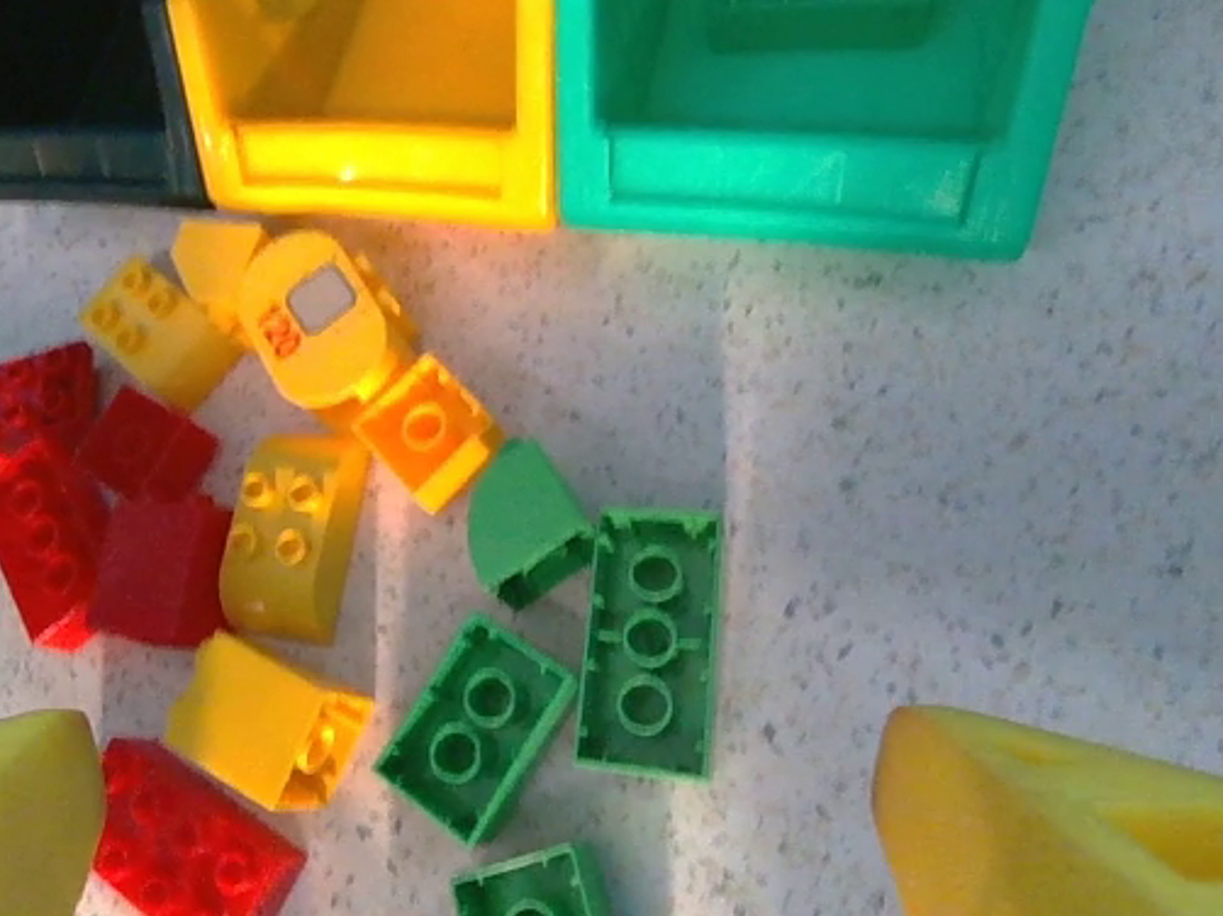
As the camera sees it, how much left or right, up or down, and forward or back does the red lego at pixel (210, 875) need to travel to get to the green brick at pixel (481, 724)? Right by 2.7 inches, then up by 1.5 inches, then forward by 0.0 inches.
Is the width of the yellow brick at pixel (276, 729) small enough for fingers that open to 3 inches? Yep.
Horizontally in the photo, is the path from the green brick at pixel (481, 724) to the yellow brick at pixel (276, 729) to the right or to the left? Left.
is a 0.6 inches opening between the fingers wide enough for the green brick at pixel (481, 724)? Nope.
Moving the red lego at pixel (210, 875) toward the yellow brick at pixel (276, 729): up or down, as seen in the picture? Up.
